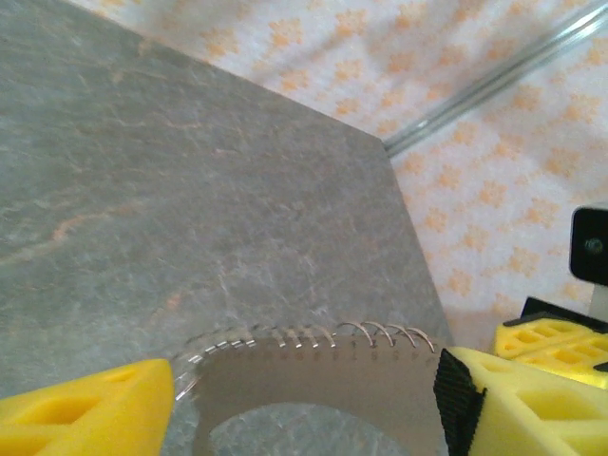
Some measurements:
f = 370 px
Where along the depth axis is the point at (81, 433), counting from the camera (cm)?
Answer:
About 5.9 cm from the camera.
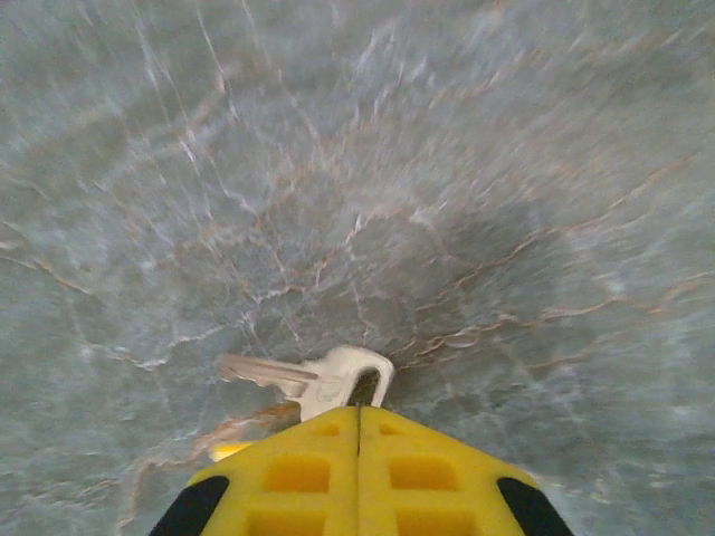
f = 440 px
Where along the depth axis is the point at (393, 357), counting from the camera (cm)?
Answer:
About 11.6 cm from the camera.
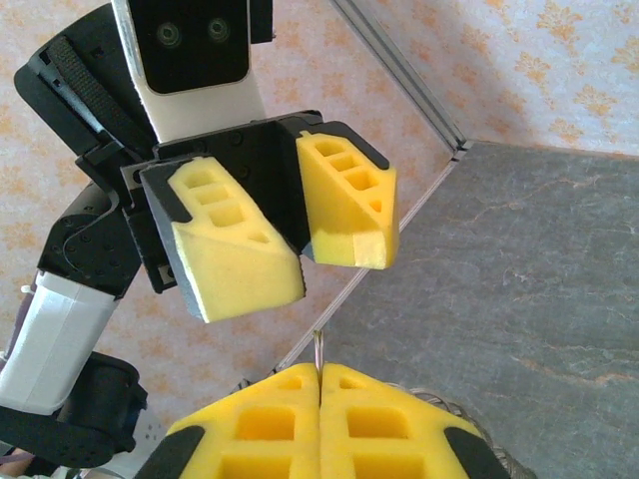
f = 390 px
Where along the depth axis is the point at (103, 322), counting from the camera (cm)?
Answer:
About 30.4 cm from the camera.
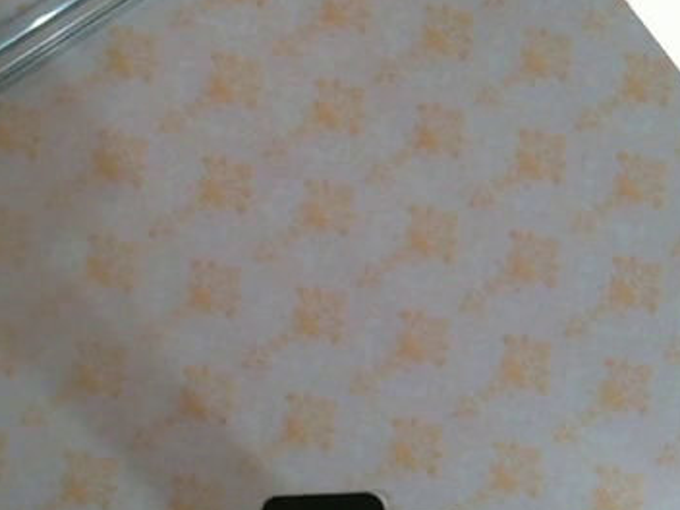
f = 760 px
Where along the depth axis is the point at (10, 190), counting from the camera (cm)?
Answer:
About 64.9 cm from the camera.
